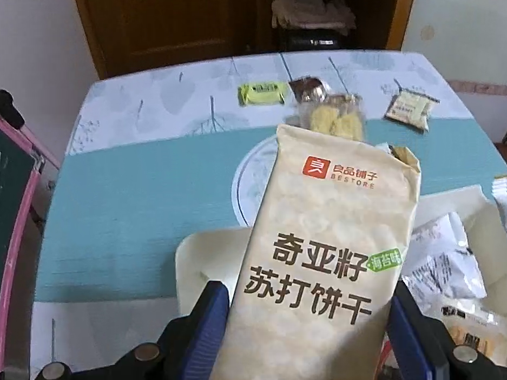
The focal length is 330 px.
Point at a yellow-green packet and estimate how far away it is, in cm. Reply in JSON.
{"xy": [259, 92], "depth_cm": 47.0}
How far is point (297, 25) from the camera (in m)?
1.078
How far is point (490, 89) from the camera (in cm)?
114.5
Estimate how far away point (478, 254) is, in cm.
33.2
